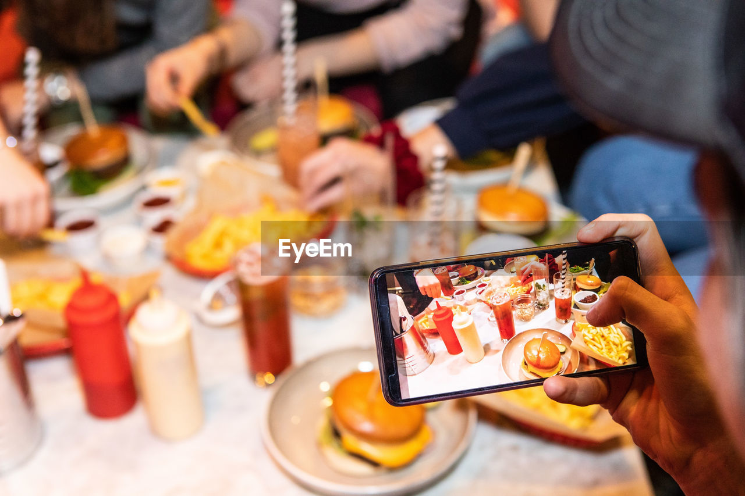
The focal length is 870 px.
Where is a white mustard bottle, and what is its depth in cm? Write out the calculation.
Pixel: (166, 368)
Endpoints: (153, 291), (180, 438)
Apparent size = √((180 − 153)² + (438 − 291)²) = 149 px
Real size ≈ 17.0 cm
Distance from the camera = focal length × real size ÷ apparent size = 870 × 17.0 ÷ 149 = 99.3 cm
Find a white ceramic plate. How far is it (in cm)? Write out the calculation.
Pixel: (309, 413)
Endpoints: (266, 411), (461, 455)
Apparent size = √((461 − 266)² + (455 − 411)²) = 200 px
Real size ≈ 23.2 cm
Distance from the camera = focal length × real size ÷ apparent size = 870 × 23.2 ÷ 200 = 100.9 cm
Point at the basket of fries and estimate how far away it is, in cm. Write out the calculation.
Pixel: (236, 220)
Endpoints: (165, 246), (297, 197)
Apparent size = √((297 − 165)² + (246 − 197)²) = 141 px
Real size ≈ 20.8 cm
Distance from the camera = focal length × real size ÷ apparent size = 870 × 20.8 ÷ 141 = 128.3 cm
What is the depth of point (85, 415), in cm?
105.8
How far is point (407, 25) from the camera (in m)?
1.89
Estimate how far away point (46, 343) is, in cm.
110.0
